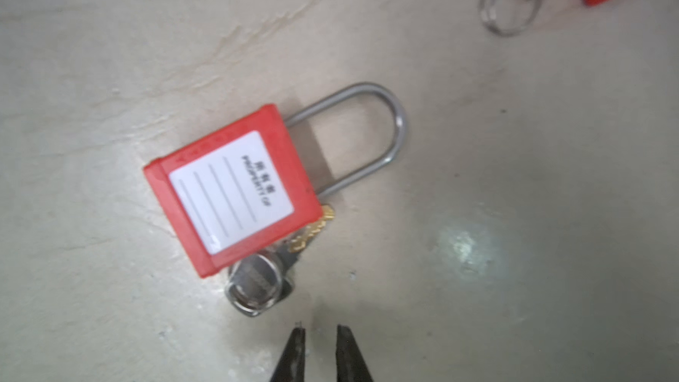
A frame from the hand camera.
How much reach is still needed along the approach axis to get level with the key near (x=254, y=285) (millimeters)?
17 mm.
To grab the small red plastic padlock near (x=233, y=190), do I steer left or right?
Left.
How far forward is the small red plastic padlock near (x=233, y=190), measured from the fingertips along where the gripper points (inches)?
0.5 in.
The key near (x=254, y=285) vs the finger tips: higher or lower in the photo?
Higher.
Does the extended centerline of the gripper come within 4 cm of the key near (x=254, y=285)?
Yep.
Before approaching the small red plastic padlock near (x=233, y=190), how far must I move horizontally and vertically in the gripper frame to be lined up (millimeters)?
Left by 27 mm, up by 54 mm.
